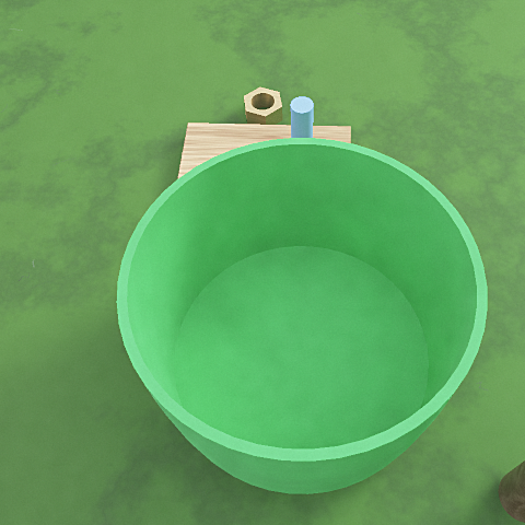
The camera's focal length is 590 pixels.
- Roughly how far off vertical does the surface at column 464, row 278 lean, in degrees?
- ~1 degree.
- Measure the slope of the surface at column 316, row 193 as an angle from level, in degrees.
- ~88 degrees.
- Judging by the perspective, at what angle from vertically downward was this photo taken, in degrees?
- ~32 degrees.
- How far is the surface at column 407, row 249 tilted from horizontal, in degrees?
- ~87 degrees.
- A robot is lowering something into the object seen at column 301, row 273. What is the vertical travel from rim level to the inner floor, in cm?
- ~8.6 centimetres.
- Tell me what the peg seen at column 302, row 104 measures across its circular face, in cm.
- ~1.4 centimetres.
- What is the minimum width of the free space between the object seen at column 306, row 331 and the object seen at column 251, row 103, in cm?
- ~9.7 centimetres.
